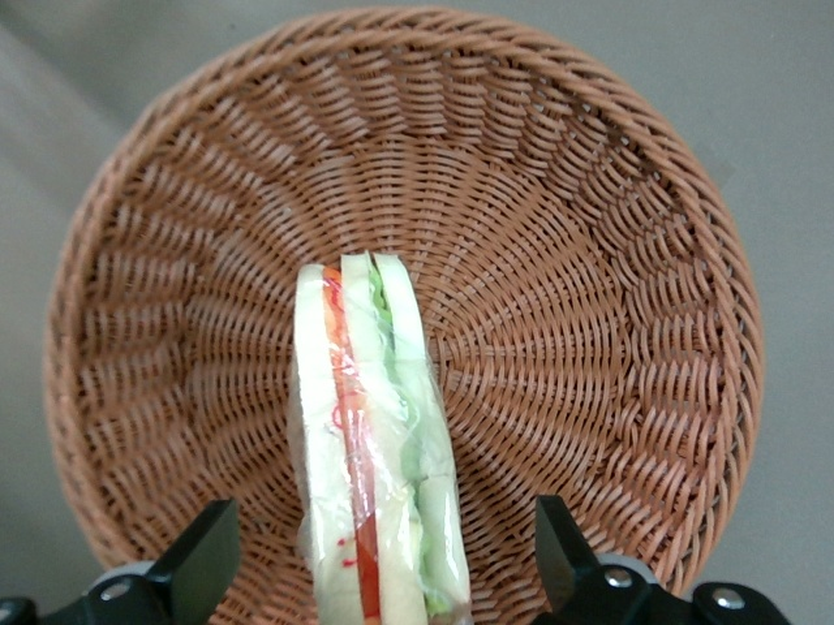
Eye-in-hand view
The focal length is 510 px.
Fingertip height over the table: 10 cm.
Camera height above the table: 26 cm.
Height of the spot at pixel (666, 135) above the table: 6 cm.
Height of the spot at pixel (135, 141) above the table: 6 cm.
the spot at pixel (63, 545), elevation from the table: 0 cm.
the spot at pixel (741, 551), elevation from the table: 0 cm.
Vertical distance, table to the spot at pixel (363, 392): 9 cm.
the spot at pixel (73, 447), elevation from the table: 6 cm.
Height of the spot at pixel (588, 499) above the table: 2 cm.
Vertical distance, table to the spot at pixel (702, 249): 6 cm.
